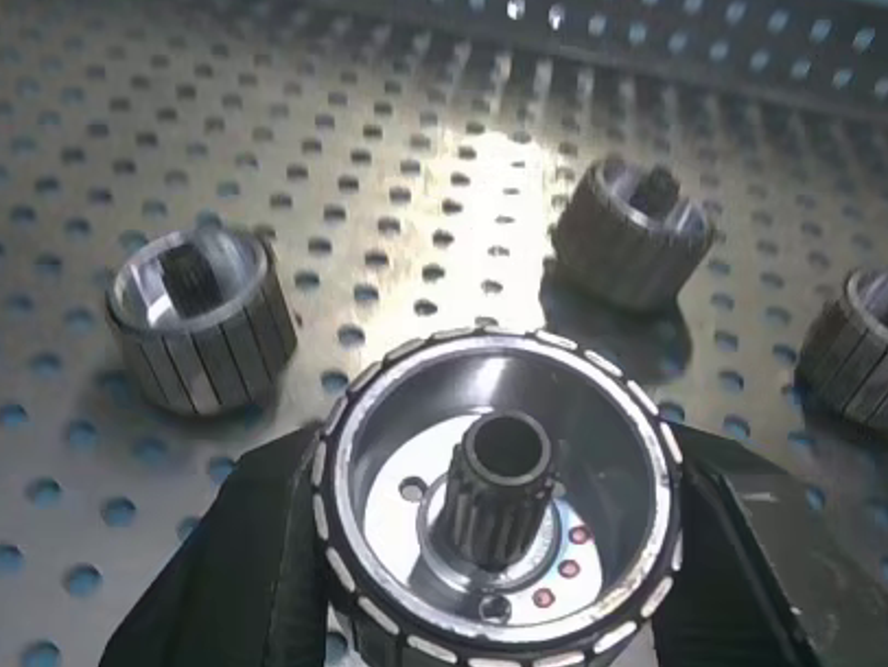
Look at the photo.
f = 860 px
Query: How wide does the metal roller at <197, 309> measure in mm?
Result: 35 mm
